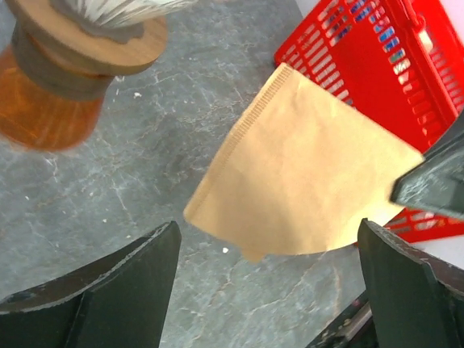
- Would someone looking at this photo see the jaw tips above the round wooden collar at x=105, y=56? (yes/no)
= no
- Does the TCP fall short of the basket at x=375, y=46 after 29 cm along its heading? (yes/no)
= yes
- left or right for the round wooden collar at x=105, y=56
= left
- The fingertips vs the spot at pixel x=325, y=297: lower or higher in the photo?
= higher
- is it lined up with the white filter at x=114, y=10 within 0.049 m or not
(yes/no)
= no
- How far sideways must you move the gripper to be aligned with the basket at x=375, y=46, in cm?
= 14.7 right
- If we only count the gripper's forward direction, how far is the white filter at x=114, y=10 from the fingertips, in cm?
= 12.1
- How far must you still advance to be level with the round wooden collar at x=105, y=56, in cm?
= 11.7
